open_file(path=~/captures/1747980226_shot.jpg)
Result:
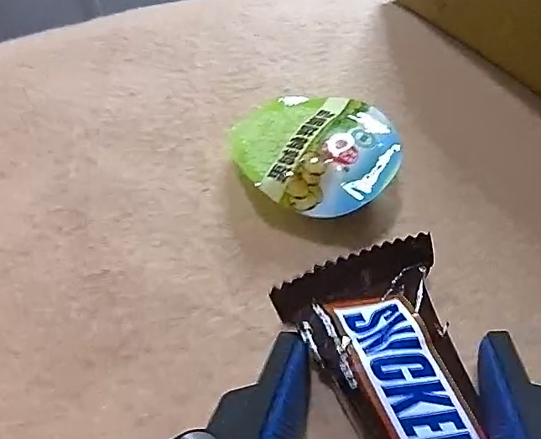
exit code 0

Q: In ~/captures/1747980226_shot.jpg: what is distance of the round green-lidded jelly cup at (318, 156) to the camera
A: About 5.3 inches
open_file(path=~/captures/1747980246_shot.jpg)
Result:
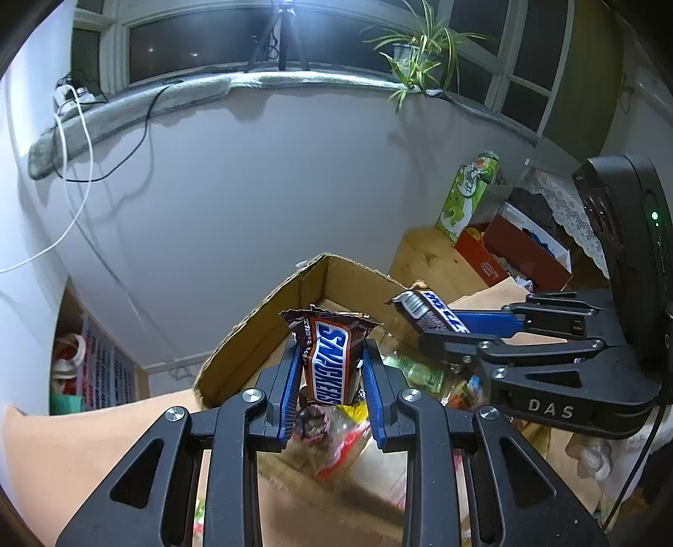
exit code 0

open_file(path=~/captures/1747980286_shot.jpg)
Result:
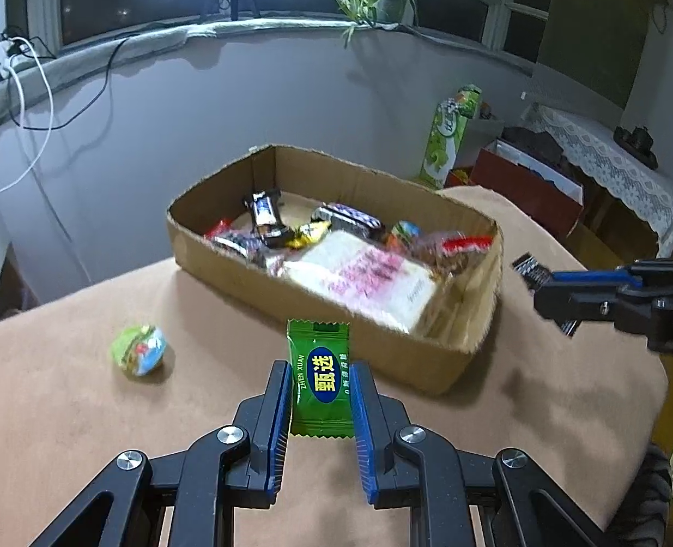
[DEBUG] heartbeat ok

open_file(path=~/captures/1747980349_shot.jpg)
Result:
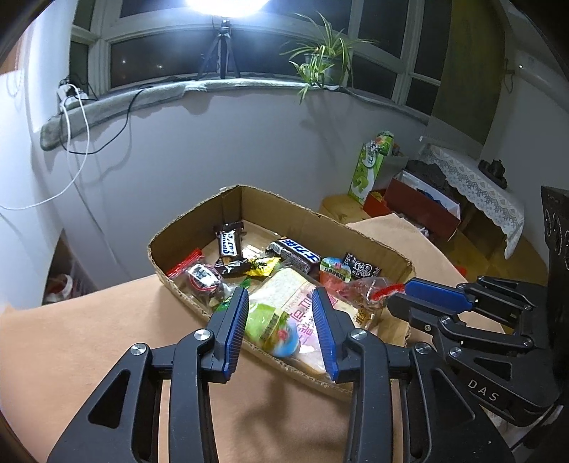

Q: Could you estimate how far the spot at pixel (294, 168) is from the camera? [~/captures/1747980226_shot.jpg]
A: About 5.3 inches
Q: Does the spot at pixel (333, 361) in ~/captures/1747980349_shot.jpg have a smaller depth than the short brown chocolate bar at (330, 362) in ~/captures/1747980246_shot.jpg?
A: Yes
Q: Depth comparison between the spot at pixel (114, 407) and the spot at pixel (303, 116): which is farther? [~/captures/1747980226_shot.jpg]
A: The spot at pixel (303, 116)
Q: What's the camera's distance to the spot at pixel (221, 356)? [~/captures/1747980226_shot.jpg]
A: About 5.0 inches
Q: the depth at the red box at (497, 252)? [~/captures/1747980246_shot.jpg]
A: About 26.1 inches
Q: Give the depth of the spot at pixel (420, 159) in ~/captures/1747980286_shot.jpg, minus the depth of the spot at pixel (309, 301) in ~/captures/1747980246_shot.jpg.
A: 27.3 inches
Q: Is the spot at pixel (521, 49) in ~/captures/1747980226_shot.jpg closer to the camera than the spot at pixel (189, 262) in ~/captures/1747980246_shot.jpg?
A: Yes
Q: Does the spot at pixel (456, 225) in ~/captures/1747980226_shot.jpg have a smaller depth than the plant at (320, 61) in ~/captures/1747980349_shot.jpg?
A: Yes
